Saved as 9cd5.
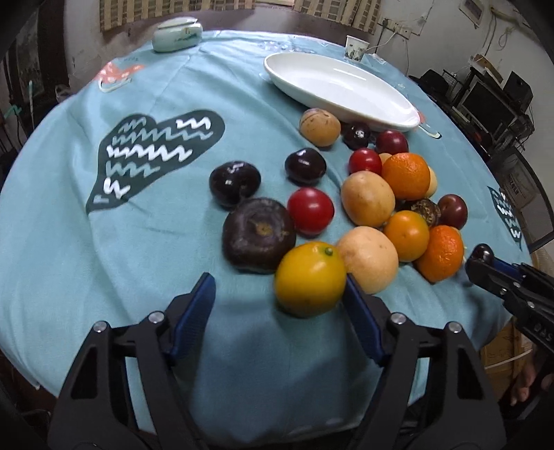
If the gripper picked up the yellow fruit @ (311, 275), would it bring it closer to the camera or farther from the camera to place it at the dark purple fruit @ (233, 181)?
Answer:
farther
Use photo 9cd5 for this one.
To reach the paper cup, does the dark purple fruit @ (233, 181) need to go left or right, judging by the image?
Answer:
right
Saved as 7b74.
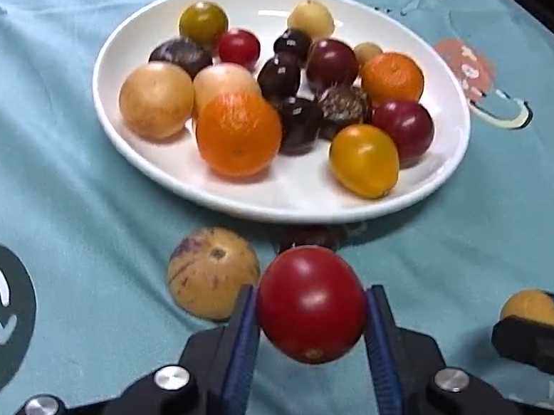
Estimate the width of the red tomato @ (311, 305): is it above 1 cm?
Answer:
Yes
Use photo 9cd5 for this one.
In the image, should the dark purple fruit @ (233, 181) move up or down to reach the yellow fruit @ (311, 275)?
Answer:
down
